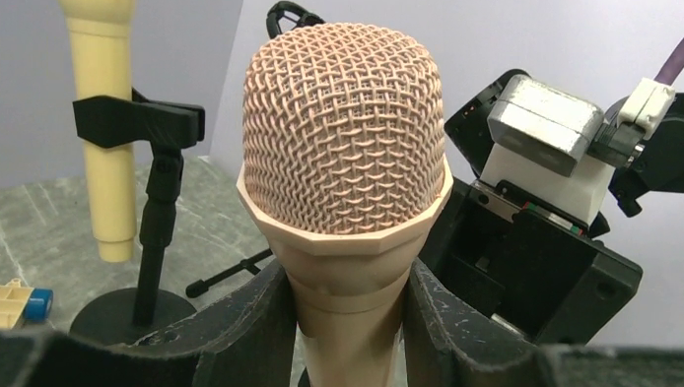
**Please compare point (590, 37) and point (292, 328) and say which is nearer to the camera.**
point (292, 328)

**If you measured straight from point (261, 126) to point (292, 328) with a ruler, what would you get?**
66 millimeters

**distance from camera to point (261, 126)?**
87 millimeters

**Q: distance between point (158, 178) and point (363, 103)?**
286 millimeters

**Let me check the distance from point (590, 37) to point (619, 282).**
439 millimeters

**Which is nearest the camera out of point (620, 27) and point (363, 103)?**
point (363, 103)

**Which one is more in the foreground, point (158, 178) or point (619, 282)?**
point (619, 282)

